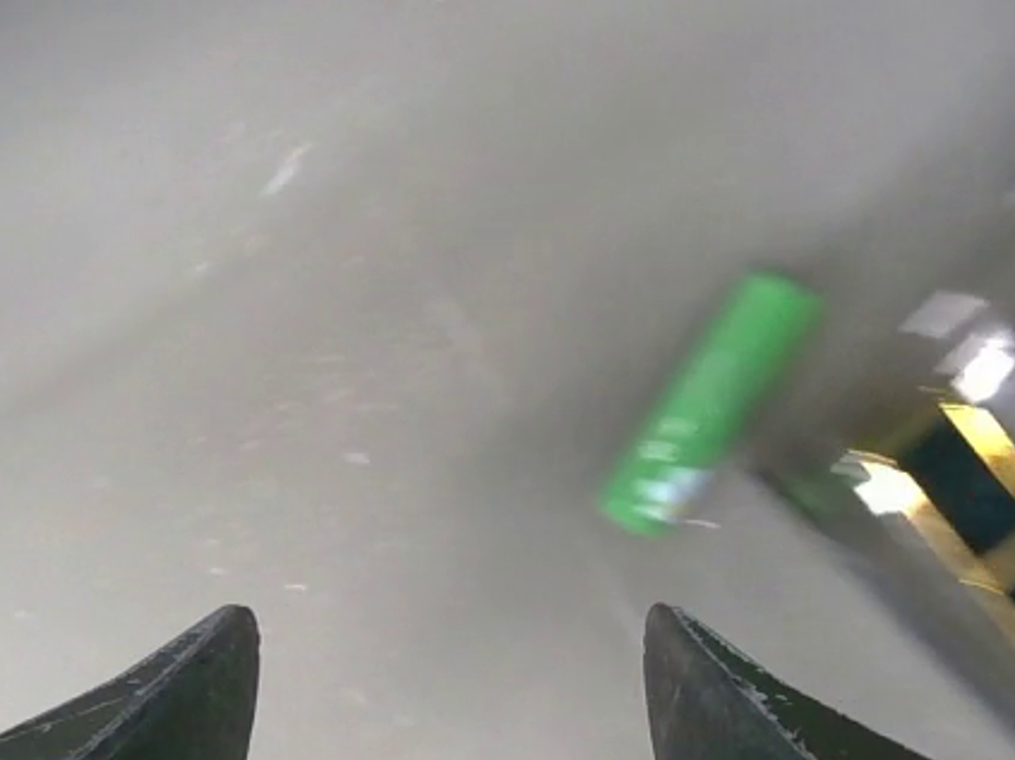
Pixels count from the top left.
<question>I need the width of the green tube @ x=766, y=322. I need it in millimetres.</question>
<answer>20 millimetres</answer>
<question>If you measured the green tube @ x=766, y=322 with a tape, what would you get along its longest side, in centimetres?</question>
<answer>7.0 centimetres</answer>
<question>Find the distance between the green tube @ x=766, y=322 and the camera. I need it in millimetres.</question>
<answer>220 millimetres</answer>
